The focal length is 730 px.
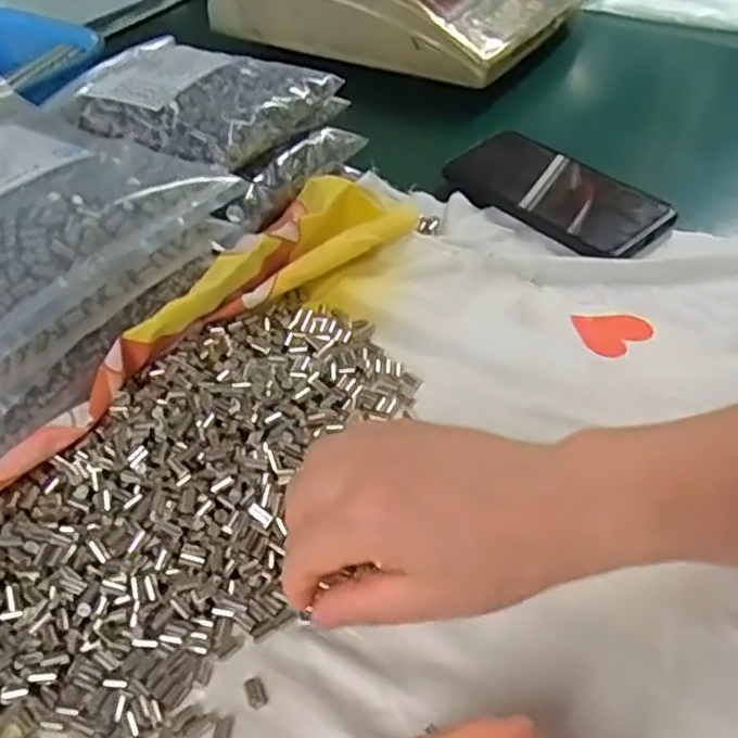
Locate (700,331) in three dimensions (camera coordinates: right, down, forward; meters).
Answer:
(0.195, -0.022, 0.432)

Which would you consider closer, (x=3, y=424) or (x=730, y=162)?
(x=3, y=424)

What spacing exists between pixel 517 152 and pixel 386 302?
0.656 feet

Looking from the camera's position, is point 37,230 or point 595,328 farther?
point 595,328

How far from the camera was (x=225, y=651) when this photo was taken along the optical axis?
1.014 ft

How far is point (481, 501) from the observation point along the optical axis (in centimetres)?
25.7

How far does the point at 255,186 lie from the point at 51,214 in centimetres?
15.1

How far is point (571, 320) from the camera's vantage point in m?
0.450

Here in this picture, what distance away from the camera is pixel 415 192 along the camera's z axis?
1.825ft

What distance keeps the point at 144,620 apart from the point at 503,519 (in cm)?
16.5

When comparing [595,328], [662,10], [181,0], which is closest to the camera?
[595,328]

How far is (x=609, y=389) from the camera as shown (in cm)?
40.5

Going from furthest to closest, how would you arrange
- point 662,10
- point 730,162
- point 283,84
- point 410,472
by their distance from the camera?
point 662,10 > point 730,162 > point 283,84 > point 410,472

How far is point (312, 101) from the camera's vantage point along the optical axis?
49.7 centimetres

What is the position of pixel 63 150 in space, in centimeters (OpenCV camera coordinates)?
(-16.9, -12.1, 40.7)

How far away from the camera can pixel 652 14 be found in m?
0.798

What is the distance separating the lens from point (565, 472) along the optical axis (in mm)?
267

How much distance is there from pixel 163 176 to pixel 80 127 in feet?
0.372

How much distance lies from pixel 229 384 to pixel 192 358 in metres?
0.034

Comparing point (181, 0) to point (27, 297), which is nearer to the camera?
point (27, 297)

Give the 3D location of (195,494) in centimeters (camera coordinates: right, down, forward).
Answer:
(-8.1, 5.9, 34.3)

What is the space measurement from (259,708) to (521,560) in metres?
0.126

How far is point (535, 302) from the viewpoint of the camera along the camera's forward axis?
1.500 feet
